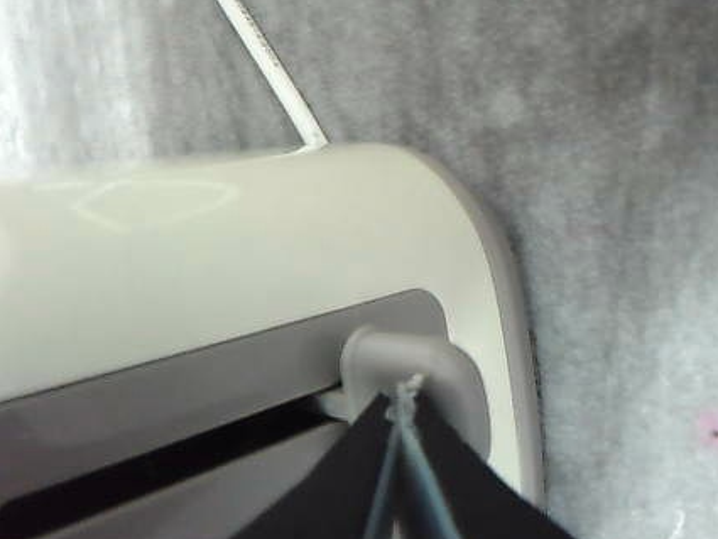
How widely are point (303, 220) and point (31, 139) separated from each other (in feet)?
1.195

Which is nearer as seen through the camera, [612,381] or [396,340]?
[396,340]

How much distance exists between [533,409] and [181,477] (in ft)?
0.330

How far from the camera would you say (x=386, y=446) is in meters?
0.107

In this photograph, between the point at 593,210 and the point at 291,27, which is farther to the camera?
the point at 291,27

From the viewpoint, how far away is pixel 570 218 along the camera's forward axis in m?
0.190

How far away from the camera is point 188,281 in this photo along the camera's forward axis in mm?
139

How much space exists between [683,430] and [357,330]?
0.086 m

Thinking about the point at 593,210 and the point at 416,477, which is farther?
the point at 593,210

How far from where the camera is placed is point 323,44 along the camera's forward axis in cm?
24.9

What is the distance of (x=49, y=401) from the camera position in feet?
0.387

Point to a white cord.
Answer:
(225,0)

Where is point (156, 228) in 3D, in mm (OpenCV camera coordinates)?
(-37, -8, 144)

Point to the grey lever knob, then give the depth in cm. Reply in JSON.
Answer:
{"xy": [406, 362], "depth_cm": 14.8}

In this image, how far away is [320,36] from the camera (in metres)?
0.250

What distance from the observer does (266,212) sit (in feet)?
0.519

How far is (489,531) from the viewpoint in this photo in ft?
0.279

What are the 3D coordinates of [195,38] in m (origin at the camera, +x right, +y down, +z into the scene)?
(-0.065, -0.092, 0.309)

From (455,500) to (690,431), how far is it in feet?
0.359
